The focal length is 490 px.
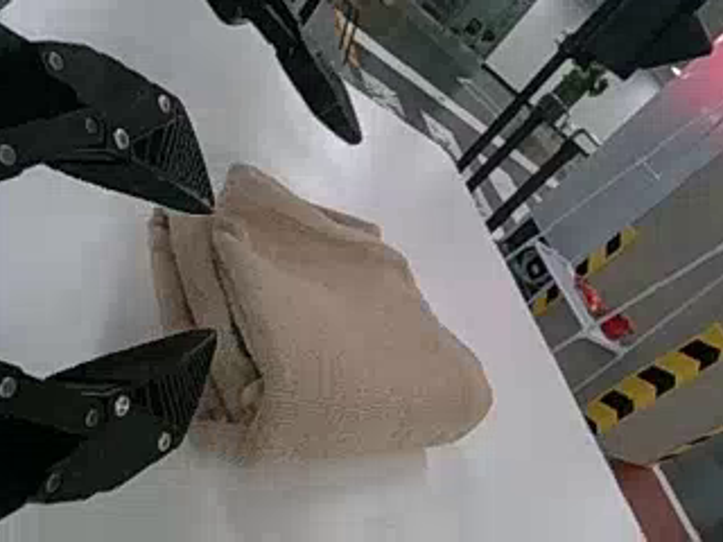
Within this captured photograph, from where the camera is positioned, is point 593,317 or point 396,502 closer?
point 396,502

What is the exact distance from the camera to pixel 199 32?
579mm

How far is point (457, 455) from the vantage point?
36.6 cm

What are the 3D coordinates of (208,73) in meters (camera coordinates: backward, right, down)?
(-0.531, -0.162, -0.212)

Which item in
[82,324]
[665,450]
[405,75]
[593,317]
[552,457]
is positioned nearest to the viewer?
[82,324]

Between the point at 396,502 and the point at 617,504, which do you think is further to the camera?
the point at 617,504

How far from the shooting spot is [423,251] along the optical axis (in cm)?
56.2

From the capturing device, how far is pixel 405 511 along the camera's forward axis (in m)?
0.299

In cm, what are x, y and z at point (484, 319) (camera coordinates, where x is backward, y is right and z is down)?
(-53.7, 13.7, 5.4)

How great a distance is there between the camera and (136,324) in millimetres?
280

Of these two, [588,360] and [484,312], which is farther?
[588,360]

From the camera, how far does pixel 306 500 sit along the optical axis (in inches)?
10.45

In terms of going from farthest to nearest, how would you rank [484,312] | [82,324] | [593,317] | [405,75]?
1. [405,75]
2. [593,317]
3. [484,312]
4. [82,324]

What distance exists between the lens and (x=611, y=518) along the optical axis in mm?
428

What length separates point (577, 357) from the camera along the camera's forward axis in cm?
218.6

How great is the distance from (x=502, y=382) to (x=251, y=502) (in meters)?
0.297

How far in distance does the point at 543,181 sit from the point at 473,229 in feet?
5.397

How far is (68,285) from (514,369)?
0.404 meters

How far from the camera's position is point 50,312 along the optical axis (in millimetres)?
252

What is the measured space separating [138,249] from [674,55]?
2.169 meters

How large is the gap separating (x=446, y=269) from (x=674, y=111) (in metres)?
2.414

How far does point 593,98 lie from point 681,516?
9.878m

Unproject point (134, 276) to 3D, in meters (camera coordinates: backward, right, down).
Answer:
(-0.298, -0.135, 0.003)
